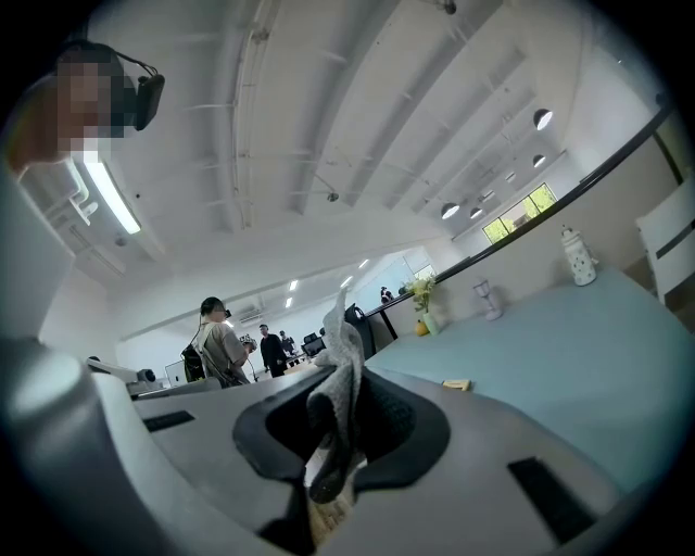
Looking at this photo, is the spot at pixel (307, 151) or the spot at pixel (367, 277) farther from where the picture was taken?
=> the spot at pixel (367, 277)
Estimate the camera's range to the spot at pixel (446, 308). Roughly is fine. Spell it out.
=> seventy-nine centimetres
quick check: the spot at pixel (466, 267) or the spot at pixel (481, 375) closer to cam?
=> the spot at pixel (481, 375)
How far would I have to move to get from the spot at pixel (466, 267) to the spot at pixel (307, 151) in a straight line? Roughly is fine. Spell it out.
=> two hundred seventy-two centimetres
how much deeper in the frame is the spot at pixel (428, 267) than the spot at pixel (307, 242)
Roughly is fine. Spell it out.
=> one hundred eighty-four centimetres
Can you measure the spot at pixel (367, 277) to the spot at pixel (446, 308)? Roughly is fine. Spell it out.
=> four hundred sixty-three centimetres
